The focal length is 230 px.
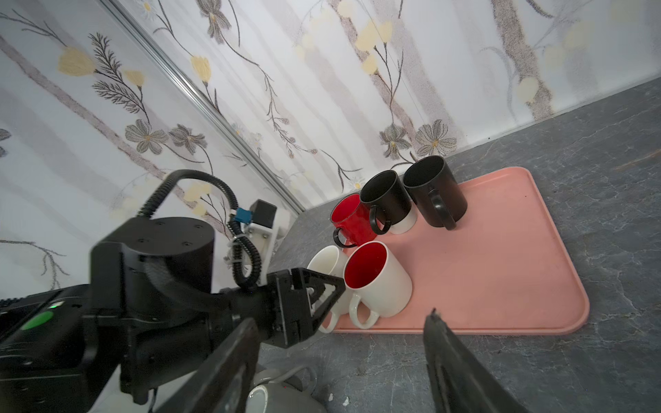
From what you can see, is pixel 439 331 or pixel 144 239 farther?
pixel 144 239

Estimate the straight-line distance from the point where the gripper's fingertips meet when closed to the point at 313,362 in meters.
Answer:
0.380

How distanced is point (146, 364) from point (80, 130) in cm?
71.5

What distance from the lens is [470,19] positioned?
1.471ft

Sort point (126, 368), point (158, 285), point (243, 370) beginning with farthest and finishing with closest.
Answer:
point (126, 368)
point (158, 285)
point (243, 370)

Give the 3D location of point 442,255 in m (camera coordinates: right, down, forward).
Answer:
(0.170, 0.088, 0.384)

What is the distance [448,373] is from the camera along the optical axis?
69 mm

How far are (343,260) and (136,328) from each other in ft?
0.950

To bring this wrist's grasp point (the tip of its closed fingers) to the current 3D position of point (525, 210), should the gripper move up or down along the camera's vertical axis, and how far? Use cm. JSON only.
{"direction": "up", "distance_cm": 3.4}

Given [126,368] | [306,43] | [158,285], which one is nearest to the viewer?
[158,285]

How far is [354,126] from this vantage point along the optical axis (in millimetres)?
682

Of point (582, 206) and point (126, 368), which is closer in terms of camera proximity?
point (126, 368)

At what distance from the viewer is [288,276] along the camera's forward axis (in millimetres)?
238

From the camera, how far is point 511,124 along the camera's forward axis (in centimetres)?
52.1

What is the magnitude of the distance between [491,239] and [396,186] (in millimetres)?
169

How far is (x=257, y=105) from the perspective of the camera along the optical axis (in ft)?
2.486

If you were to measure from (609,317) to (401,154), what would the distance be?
1.686ft

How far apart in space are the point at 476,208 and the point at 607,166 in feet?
0.545

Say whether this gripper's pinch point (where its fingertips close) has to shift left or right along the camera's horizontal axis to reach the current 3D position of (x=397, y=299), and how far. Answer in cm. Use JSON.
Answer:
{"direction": "right", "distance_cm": 8.8}

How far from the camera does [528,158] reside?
41.5 centimetres

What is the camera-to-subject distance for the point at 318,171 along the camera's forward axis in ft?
2.759

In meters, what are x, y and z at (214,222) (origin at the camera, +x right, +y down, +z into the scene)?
(-0.412, 0.074, 0.768)

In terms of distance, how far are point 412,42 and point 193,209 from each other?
745mm

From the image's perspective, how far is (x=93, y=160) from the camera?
1.946 feet

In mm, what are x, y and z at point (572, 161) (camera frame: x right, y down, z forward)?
(355, -53, 356)

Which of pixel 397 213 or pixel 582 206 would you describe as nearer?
pixel 582 206

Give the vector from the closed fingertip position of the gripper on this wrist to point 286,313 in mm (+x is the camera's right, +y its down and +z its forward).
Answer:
(-50, 53, 131)
